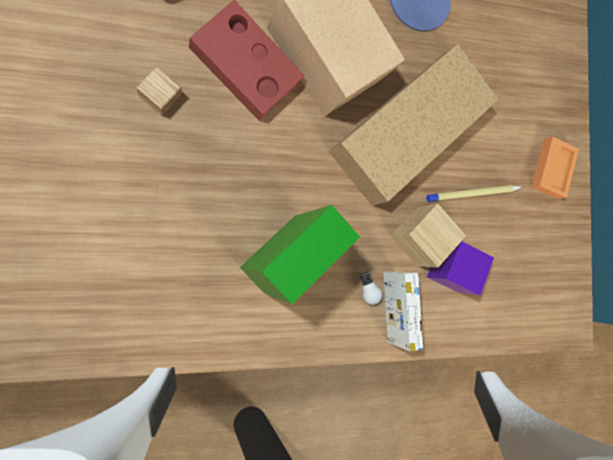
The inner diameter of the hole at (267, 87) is 2.6 cm.
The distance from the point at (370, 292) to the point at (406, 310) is 5.2 cm.
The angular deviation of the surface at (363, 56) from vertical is 90 deg.
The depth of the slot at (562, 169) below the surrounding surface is 0.4 cm.
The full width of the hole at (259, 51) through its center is 1.9 cm.
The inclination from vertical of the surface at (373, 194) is 0 deg.
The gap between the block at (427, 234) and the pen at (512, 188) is 1.5 cm.
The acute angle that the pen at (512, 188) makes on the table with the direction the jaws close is 8 deg.
